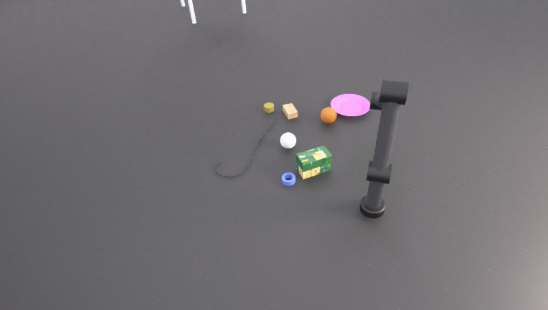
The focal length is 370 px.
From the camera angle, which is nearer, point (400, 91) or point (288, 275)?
point (400, 91)

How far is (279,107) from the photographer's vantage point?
180.4 cm

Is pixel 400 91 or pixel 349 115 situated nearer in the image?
pixel 400 91

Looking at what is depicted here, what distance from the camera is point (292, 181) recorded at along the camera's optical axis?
4.606 feet

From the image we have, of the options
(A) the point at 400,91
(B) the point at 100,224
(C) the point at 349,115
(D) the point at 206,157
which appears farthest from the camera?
(C) the point at 349,115

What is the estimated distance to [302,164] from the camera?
4.568ft

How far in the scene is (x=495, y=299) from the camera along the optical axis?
3.426 ft

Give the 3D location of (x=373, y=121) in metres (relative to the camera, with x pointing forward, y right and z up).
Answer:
(1.681, 0.453, 0.152)

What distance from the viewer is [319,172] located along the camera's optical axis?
144.6 cm

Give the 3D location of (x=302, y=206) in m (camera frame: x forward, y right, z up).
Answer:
(1.332, 0.104, -0.186)

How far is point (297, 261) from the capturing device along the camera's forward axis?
1.166 metres

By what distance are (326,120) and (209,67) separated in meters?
0.860

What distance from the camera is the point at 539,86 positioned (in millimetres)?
1819

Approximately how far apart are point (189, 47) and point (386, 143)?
1658 millimetres

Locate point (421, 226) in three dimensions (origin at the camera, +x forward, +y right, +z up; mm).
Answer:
(1242, 494, -239)

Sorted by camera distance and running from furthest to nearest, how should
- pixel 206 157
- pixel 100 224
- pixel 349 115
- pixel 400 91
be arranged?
pixel 349 115
pixel 206 157
pixel 100 224
pixel 400 91

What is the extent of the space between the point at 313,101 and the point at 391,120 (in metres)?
0.798

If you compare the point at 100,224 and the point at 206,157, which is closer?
the point at 100,224

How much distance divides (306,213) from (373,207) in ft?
0.763

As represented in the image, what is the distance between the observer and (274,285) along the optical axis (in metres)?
1.111

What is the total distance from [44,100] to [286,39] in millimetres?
1435

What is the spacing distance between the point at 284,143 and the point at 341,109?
395 millimetres

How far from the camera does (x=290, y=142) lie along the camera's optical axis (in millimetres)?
1529
